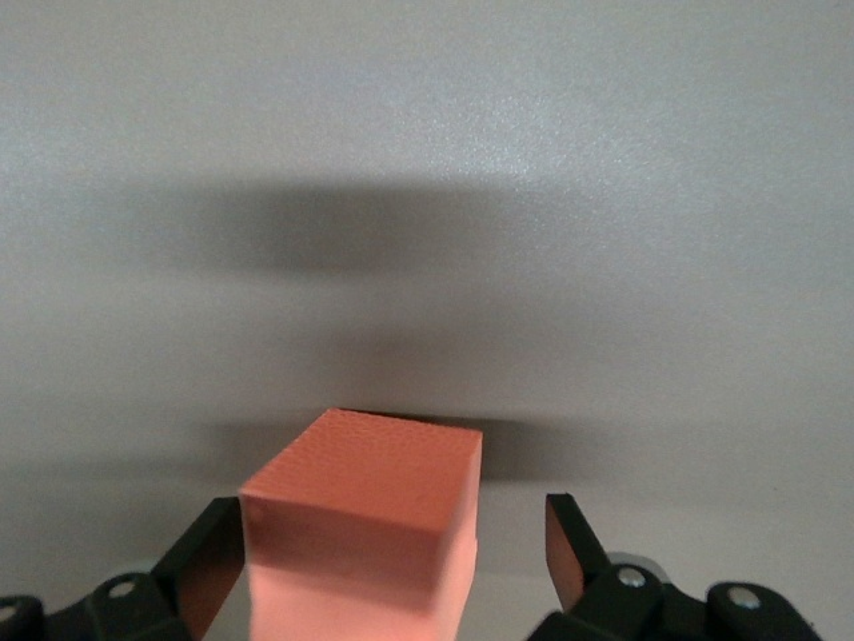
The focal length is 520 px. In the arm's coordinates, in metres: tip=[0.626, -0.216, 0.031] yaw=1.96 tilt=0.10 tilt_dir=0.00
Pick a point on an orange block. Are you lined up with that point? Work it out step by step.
Orange block: at (360, 517)
Going straight down, the gripper lands at: (396, 510)
Error right in the picture ≈ -0.005 m
Error up in the picture ≈ 0.016 m
Picture right, in the arm's axes = (cos(yaw), sin(yaw)) = (cos(1.96), sin(1.96)) = (-0.379, 0.925)
Picture up, in the arm's axes = (-sin(yaw), cos(yaw)) = (-0.925, -0.379)
Move = error right × picture right + error up × picture up = -0.005 × (-0.379, 0.925) + 0.016 × (-0.925, -0.379) = (-0.013, -0.011) m
Target = tip + move = (0.626, -0.216) + (-0.013, -0.011) = (0.613, -0.227) m
Distance to move = √((-0.013)² + (-0.011)²) = 0.017 m
Lined up (within 0.02 m)? 0.017 < 0.02, so yes
